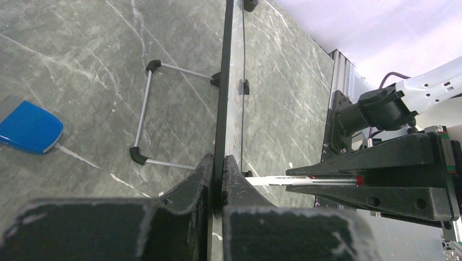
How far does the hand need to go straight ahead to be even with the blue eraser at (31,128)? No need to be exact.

6 cm.

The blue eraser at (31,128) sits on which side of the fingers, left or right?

Left.

